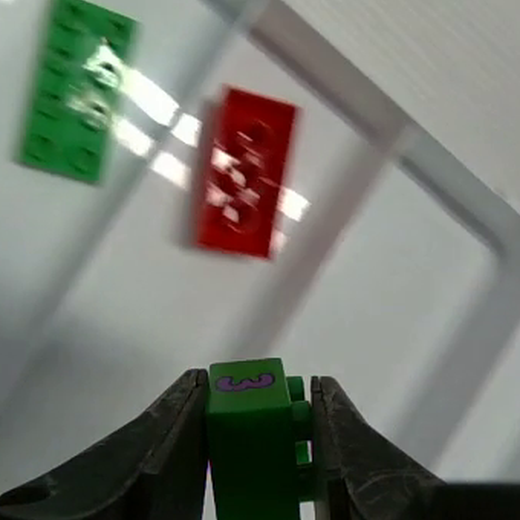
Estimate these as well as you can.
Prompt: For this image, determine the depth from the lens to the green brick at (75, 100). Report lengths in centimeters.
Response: about 22.4 cm

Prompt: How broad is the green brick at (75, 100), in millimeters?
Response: about 31 mm

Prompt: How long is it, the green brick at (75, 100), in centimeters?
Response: about 6.4 cm

